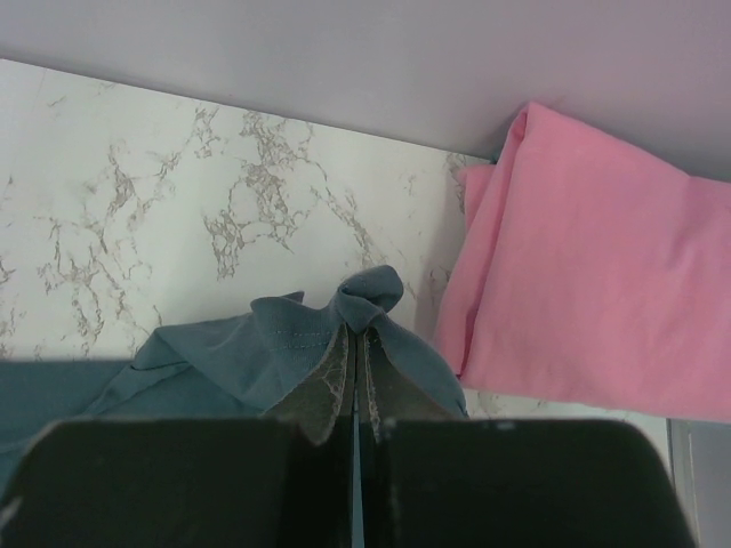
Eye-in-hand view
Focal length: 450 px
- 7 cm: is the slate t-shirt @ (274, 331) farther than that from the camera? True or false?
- true
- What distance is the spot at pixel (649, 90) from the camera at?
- 28.7 cm
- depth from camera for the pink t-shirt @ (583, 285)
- 27.7 cm
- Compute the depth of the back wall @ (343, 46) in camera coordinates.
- 28.0 cm
